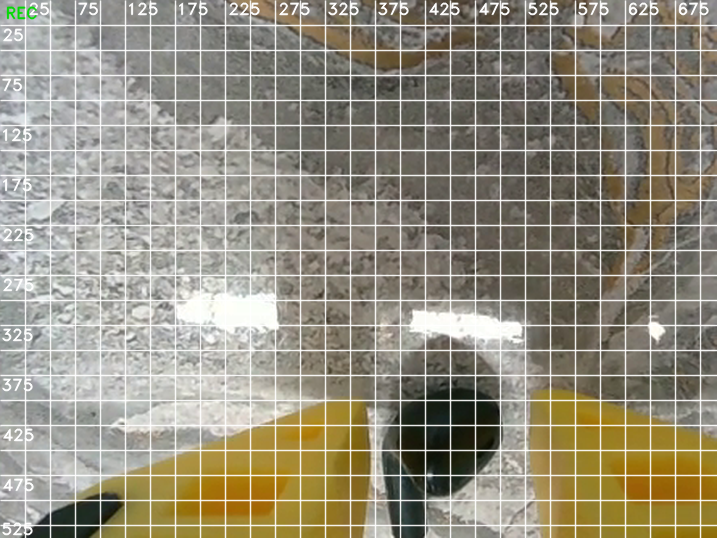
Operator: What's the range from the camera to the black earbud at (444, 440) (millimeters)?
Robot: Maybe 91 mm.
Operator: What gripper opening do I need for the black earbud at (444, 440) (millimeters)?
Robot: 14 mm
